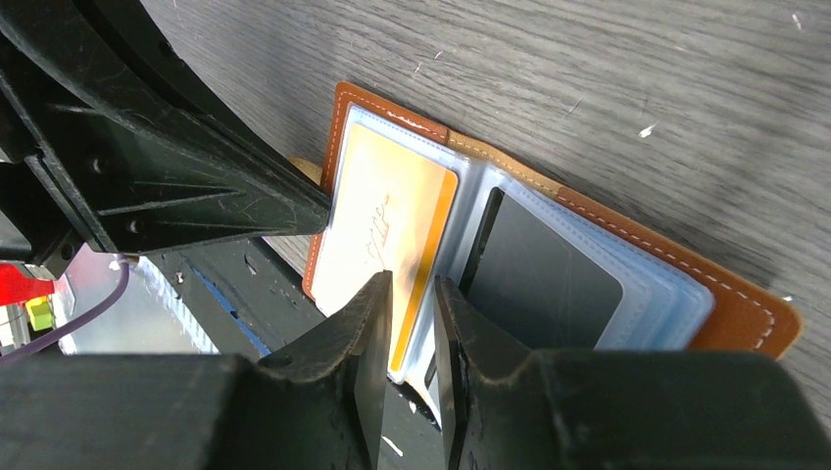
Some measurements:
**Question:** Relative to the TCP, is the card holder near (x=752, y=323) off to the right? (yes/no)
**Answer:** yes

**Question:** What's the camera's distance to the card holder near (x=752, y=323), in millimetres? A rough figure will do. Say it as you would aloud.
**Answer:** ninety-five millimetres

